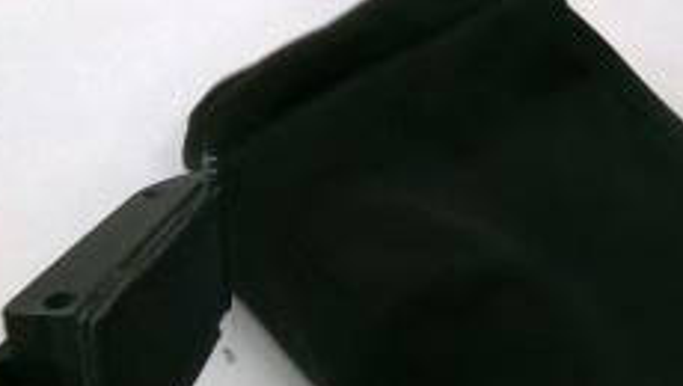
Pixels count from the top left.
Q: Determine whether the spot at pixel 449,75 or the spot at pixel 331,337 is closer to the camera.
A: the spot at pixel 331,337
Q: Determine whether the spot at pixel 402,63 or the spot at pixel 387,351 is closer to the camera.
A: the spot at pixel 387,351
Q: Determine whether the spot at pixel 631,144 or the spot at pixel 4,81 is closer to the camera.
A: the spot at pixel 631,144
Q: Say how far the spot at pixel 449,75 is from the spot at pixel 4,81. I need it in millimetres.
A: 156 mm
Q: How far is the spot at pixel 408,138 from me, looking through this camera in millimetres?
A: 196 mm
